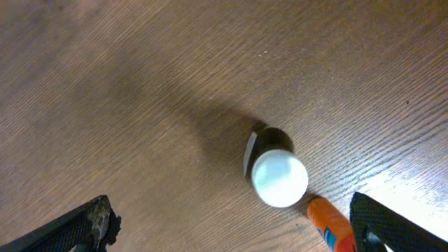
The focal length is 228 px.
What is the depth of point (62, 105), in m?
0.252
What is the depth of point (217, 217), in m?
0.244
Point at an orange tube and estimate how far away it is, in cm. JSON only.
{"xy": [329, 225], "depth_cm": 18.6}
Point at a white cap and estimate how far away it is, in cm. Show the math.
Position in the image: (278, 177)
Edge pixels: (257, 157), (300, 199)
Size in the image = √((300 - 257)² + (199 - 157)²) = 60 px
True size ≈ 3.3 cm
Depth = focal length × true size / size in the image = 228 × 3.3 / 60 = 12.5 cm
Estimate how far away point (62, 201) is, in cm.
25.7
